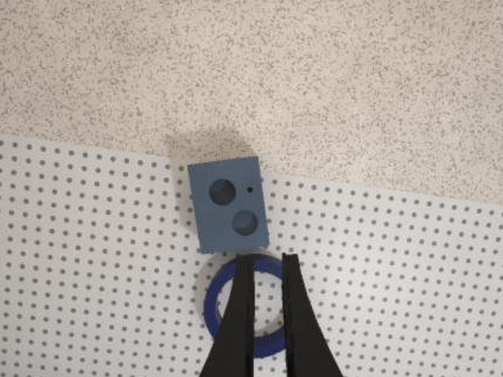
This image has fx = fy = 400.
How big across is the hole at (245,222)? 2 cm.
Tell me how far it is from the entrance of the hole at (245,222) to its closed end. 1 cm.
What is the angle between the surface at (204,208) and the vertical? 90 degrees.
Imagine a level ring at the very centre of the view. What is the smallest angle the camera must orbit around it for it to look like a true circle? 4 degrees.
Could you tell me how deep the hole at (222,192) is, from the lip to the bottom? 2 cm.
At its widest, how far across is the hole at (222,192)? 2 cm.
